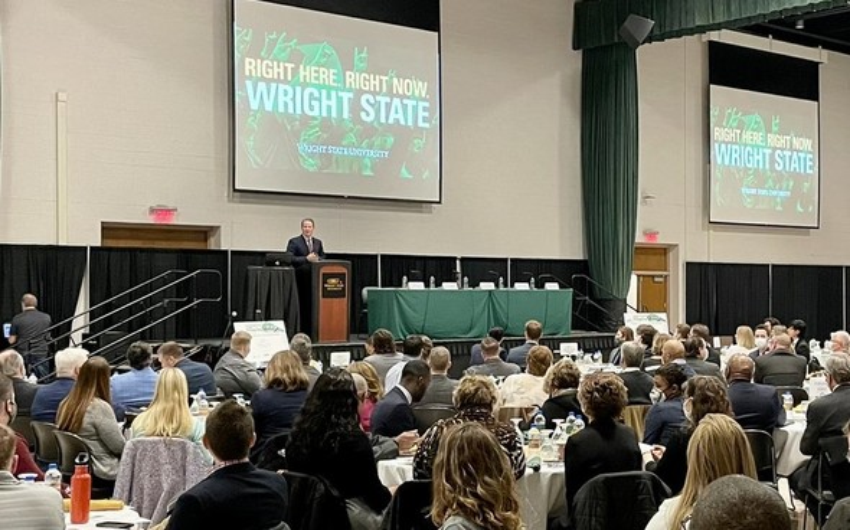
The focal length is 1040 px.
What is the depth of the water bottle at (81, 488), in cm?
424.6
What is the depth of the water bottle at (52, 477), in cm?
466.8
